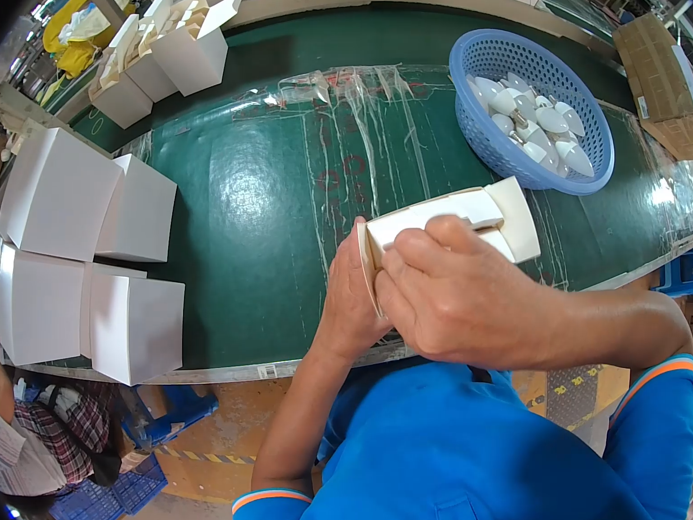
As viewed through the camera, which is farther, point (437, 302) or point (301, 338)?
point (301, 338)

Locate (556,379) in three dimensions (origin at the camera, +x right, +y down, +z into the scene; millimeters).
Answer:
(1072, 607, 1014)

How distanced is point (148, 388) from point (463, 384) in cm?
150.9

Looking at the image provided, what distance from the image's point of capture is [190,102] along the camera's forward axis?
380mm

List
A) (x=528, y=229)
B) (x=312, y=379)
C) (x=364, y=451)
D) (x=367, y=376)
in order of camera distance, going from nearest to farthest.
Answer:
(x=528, y=229) < (x=364, y=451) < (x=312, y=379) < (x=367, y=376)

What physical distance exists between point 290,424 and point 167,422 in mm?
861

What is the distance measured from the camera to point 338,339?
27.6 centimetres

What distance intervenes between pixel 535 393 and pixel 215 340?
140.1cm

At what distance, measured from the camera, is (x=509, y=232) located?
20.5 centimetres

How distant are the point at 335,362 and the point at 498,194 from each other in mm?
229

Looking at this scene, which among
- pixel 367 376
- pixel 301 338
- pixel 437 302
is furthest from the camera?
pixel 367 376

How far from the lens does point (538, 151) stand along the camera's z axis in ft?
0.91

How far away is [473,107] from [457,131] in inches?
4.25

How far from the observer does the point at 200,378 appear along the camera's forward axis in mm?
312

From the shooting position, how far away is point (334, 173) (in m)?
0.35

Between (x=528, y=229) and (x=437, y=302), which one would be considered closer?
(x=437, y=302)

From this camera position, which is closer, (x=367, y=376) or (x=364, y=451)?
(x=364, y=451)

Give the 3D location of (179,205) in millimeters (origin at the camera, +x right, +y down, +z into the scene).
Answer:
(-243, -80, 343)

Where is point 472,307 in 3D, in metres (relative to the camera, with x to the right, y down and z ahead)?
(0.065, 0.025, 0.131)

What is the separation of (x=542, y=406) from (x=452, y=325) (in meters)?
1.45

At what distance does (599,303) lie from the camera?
12.6 centimetres

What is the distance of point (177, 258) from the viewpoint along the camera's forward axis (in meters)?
0.33

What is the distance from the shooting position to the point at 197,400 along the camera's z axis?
0.96 meters
